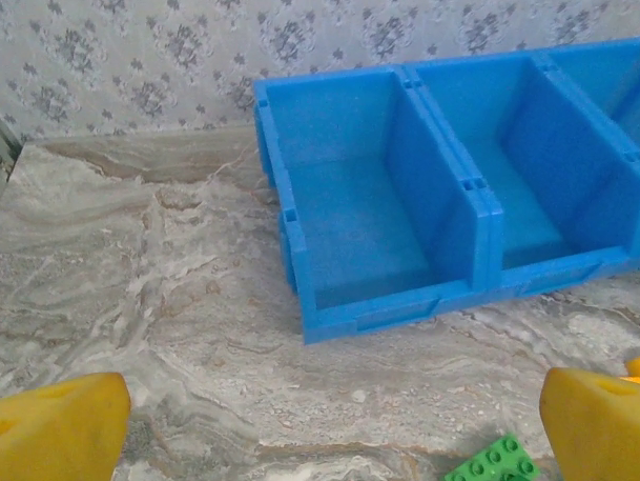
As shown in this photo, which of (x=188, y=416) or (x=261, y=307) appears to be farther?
(x=261, y=307)

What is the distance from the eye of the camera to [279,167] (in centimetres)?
33.6

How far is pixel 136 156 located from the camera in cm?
49.7

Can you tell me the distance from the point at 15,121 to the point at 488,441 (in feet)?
2.05

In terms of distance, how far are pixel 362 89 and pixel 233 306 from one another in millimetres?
249

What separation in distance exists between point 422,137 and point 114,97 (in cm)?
37.4

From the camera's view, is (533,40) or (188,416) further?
(533,40)

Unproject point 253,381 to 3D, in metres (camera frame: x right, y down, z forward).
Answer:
(-0.055, 0.117, 0.345)

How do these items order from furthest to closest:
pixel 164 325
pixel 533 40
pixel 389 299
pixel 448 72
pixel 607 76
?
pixel 533 40 → pixel 607 76 → pixel 448 72 → pixel 164 325 → pixel 389 299

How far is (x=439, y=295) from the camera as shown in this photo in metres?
0.33

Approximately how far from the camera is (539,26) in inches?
19.18

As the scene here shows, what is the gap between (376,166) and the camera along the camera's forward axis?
19.05 inches

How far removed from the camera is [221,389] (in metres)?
0.34

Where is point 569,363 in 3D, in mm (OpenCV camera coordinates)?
(219, 108, 356)

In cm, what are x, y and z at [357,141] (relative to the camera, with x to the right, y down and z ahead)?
(4.3, -11.2, 46.8)

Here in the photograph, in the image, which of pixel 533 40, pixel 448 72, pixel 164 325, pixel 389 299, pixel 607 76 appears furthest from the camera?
pixel 533 40

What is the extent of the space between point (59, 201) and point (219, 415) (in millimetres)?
302

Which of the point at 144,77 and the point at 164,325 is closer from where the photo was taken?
the point at 164,325

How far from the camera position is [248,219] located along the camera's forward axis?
1.456ft

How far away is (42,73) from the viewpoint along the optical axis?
1.529 ft

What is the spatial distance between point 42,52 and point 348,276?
1.345 ft

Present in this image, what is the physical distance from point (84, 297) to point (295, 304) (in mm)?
199

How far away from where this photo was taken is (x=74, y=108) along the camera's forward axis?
506mm
